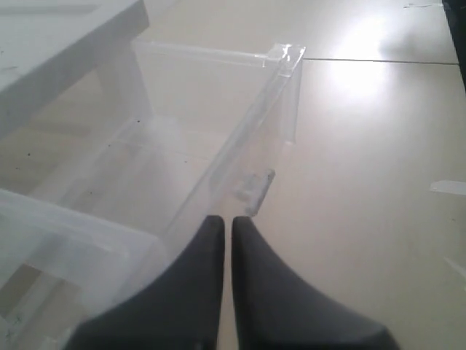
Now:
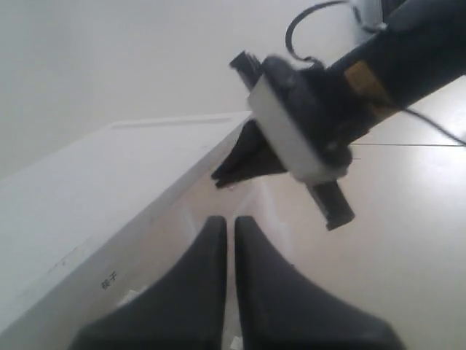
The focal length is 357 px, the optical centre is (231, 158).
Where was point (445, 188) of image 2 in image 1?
[372, 98]
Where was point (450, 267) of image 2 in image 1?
[385, 204]
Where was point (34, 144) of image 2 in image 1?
out of view
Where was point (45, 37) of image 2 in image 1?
out of view
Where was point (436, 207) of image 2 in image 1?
[364, 123]
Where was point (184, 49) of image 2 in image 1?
out of view
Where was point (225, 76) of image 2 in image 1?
out of view
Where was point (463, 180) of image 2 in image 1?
[392, 87]
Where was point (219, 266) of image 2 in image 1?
on the gripper
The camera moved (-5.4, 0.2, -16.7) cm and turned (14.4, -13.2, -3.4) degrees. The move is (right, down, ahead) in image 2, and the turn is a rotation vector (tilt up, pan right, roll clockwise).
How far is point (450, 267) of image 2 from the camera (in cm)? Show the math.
Match in image 1: (385, 204)
Lens distortion: small
With the camera's turn undone = (385, 204) rotated by (-14.4, 13.2, 3.4) degrees = (507, 330)
Disparity in y = 330 - 267 = 63 px
Pixels from centre = 330 - 158 = 172 px
Depth = (focal length * move down - pixels from centre * move ahead) / disparity = (357 * 0.2 - 172 * (-16.7)) / 63 = (71.4 - (-2872.4)) / 63 = 2943.8 / 63 = 46.7 cm
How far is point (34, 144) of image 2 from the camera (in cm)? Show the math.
Match in image 1: out of view, so can't triangulate
Depth by eye ~ 56.4 cm
